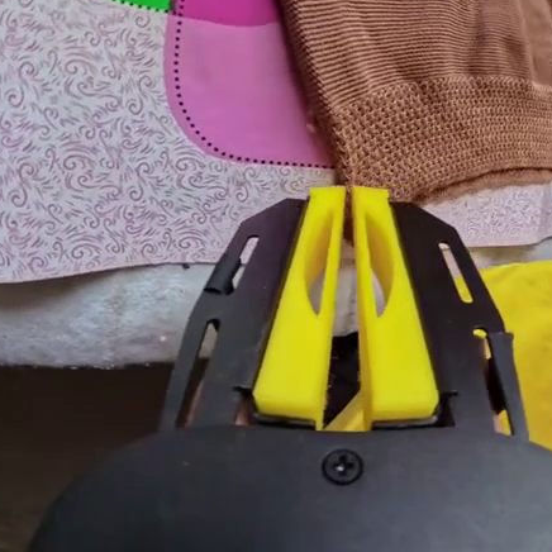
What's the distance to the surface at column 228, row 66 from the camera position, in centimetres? 14.0
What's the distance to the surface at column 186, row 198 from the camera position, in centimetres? 15.6
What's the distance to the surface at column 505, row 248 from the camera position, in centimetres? 26.3
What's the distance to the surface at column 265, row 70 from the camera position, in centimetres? 14.6
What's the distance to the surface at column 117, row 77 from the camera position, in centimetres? 12.3
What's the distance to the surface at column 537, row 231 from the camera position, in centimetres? 26.5
